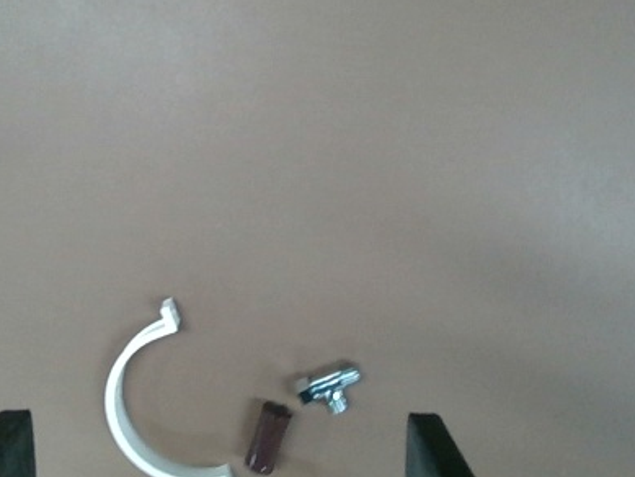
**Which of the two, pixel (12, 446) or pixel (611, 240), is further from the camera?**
pixel (611, 240)

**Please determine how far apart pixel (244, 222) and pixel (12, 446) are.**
44.8 centimeters

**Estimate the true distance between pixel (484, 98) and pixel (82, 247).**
39.0 centimeters

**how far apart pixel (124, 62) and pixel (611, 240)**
46.6 centimeters

